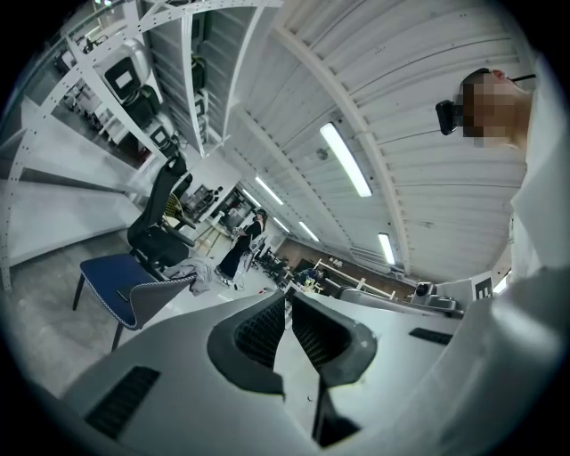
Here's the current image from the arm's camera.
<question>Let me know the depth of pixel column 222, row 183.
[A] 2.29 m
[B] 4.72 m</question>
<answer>B</answer>
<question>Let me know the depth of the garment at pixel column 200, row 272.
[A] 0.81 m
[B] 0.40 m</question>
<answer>B</answer>
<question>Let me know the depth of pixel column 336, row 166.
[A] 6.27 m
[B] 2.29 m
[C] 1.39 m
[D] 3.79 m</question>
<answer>B</answer>
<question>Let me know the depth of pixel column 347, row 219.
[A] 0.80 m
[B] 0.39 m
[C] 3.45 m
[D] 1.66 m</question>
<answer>C</answer>
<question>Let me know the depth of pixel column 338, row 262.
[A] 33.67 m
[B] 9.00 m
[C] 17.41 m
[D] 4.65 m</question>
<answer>D</answer>
